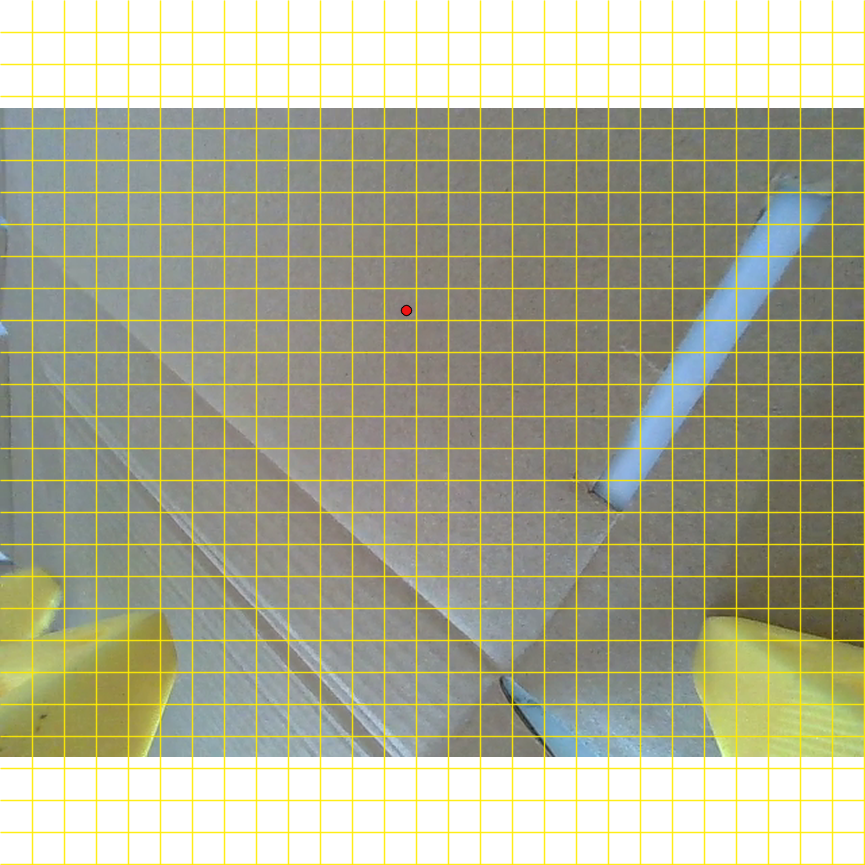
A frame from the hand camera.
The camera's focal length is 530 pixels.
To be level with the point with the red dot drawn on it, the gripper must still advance 5.1 cm.
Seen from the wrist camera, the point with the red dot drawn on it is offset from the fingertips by 0.7 cm to the left.
